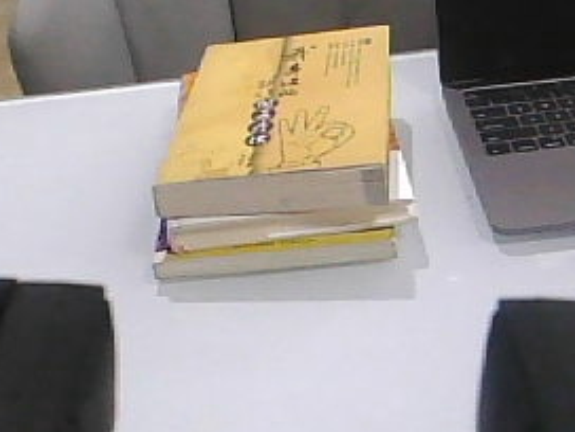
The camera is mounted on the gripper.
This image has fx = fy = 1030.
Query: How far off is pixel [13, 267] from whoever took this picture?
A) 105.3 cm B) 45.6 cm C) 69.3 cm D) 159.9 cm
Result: C)
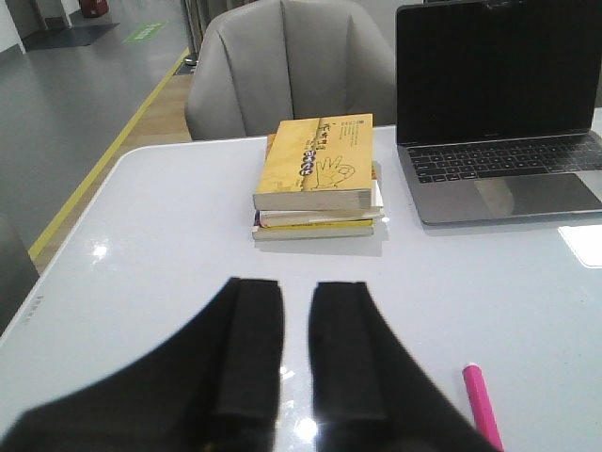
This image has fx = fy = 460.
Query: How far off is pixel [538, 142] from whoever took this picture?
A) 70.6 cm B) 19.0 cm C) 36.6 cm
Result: A)
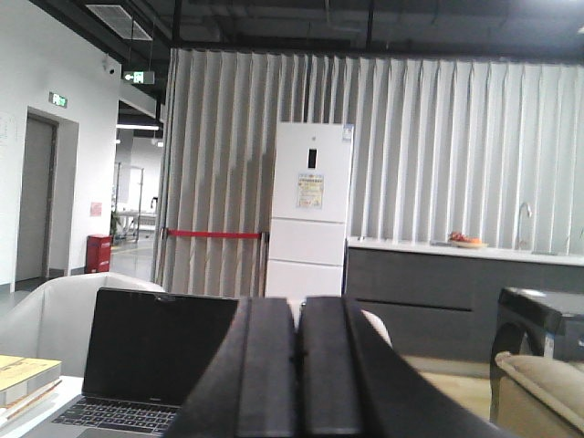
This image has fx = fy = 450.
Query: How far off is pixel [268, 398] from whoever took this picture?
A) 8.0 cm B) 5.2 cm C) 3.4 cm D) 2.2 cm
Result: A)
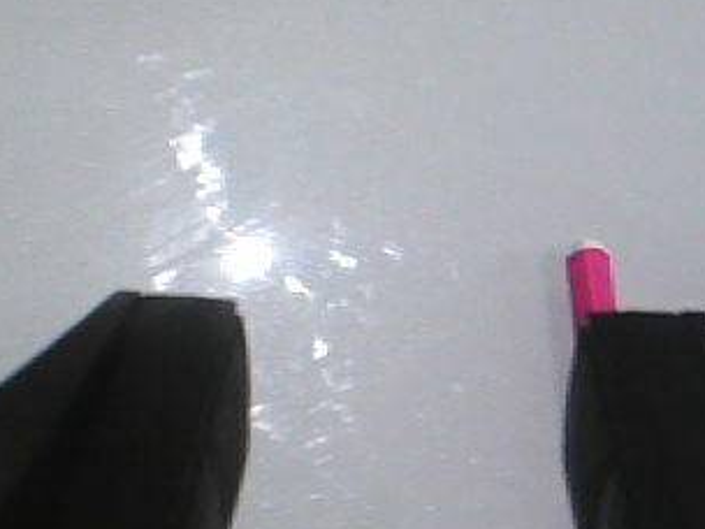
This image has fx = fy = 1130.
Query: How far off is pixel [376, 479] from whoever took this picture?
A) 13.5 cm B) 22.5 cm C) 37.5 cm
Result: C)
